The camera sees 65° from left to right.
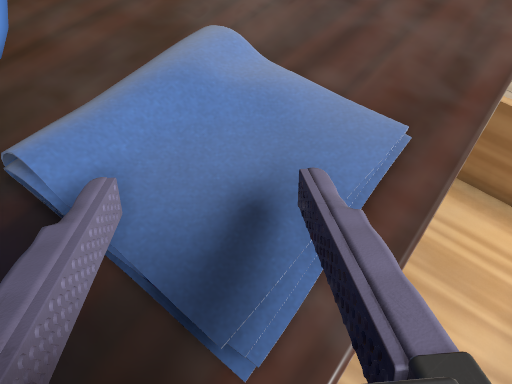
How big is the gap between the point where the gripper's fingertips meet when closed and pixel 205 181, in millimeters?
41

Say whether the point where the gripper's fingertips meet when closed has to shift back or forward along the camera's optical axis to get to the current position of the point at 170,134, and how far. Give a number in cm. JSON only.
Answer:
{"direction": "forward", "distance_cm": 5.5}

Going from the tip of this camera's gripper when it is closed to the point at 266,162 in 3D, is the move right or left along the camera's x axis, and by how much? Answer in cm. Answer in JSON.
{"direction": "right", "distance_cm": 2.4}

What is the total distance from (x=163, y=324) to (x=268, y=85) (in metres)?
0.148

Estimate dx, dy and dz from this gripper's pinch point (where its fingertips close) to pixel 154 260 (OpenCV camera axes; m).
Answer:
(-0.026, 0.031, 0.012)

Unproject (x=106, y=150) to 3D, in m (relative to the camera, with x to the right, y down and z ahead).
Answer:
(-0.076, -0.021, 0.206)

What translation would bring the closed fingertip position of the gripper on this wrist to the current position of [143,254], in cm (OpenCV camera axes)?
(-3.1, 2.8, 1.4)

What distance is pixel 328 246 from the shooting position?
0.121 m

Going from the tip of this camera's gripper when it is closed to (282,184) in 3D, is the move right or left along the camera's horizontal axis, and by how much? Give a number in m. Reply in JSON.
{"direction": "right", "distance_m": 0.032}

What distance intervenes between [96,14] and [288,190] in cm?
20.5

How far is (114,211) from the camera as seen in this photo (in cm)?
15.6

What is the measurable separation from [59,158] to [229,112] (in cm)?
9.3

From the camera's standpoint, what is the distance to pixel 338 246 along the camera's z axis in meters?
0.114

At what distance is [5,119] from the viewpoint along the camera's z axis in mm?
233

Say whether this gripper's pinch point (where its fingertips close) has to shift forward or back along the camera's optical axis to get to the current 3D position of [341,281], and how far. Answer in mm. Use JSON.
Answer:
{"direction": "back", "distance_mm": 57}

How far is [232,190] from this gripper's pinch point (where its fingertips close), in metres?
0.038

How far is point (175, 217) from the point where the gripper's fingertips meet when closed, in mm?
34

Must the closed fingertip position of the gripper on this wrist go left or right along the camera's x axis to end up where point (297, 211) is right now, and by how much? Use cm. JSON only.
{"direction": "right", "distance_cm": 3.9}

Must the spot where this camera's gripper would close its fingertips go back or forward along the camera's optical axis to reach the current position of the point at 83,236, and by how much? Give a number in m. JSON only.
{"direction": "back", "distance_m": 0.046}

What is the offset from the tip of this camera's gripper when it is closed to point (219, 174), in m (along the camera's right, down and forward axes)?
(0.000, -0.009, 0.043)
